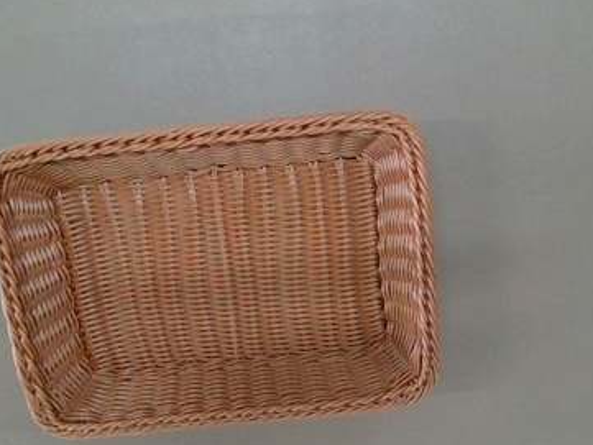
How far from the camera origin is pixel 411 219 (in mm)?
506

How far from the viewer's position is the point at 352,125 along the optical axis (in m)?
0.488

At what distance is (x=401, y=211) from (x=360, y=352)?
0.459ft

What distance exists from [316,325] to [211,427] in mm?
140

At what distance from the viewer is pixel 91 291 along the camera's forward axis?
0.564 metres

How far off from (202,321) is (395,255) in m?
0.181

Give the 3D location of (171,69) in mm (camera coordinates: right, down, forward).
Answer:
(-103, -126, 538)

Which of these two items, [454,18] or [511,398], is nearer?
[454,18]

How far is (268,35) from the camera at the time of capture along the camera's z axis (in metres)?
0.534

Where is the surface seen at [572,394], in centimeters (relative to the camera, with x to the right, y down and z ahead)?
(26.1, 16.3, 58.6)

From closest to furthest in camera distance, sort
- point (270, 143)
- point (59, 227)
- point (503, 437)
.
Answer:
point (270, 143)
point (59, 227)
point (503, 437)

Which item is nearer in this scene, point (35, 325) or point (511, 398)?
point (35, 325)

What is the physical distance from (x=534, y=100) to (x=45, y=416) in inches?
19.34

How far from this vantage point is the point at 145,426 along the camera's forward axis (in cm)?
52.6

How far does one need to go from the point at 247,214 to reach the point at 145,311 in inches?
5.00

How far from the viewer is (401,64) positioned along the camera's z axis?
1.768 ft

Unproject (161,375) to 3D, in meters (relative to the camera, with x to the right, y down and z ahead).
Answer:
(-0.122, 0.138, 0.570)

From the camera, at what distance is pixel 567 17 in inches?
21.03

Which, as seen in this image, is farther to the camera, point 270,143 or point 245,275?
point 245,275

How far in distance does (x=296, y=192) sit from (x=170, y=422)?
222mm

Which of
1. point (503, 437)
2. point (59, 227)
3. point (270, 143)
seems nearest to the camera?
point (270, 143)

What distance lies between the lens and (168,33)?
0.533 m

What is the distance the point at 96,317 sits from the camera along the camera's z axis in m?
0.568
